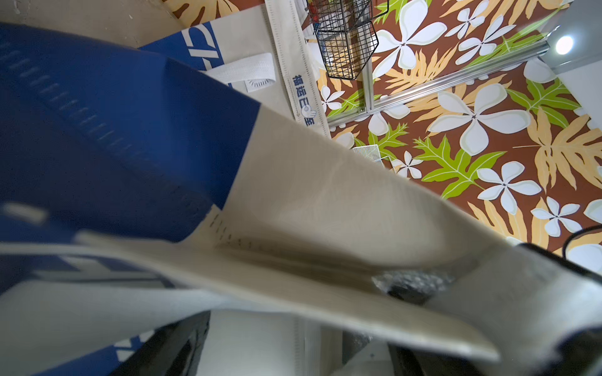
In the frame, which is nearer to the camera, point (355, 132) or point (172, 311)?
point (172, 311)

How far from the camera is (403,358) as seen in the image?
0.076m

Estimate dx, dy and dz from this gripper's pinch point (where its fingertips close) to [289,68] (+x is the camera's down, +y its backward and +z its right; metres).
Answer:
(-0.162, -0.122, -0.010)

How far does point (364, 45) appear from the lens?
58.0 centimetres

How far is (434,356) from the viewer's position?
0.063 meters

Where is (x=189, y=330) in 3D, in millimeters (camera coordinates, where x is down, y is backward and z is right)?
(50, -77, -40)

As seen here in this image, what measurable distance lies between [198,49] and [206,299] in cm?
22.7

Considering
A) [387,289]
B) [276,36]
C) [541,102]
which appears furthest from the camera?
[541,102]

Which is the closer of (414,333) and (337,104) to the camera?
(414,333)

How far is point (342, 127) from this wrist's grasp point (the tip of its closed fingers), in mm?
864

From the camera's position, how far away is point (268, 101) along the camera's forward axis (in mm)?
225

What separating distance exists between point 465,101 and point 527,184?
310 mm

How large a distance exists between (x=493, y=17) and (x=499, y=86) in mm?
227

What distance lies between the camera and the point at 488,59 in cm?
72.0

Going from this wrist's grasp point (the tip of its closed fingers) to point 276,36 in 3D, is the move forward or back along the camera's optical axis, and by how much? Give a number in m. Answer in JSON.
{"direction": "forward", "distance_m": 0.113}

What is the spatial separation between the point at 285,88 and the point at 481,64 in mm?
876

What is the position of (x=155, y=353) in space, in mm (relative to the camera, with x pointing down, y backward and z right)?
(47, -62, -42)

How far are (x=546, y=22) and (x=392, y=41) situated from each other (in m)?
0.466

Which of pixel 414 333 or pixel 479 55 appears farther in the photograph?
pixel 479 55

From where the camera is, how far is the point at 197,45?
21.1 cm

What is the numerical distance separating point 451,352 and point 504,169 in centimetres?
82.5

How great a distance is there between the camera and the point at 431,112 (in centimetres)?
77.2

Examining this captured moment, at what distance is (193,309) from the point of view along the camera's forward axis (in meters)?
0.073

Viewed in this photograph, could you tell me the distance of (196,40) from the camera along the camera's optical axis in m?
0.210

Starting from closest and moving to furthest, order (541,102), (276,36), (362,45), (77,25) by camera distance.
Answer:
(276,36) → (77,25) → (362,45) → (541,102)

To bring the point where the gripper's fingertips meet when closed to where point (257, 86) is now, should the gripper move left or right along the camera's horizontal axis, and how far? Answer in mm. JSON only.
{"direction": "left", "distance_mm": 44}

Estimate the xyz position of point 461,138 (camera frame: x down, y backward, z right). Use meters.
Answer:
(-0.144, -0.707, 0.546)
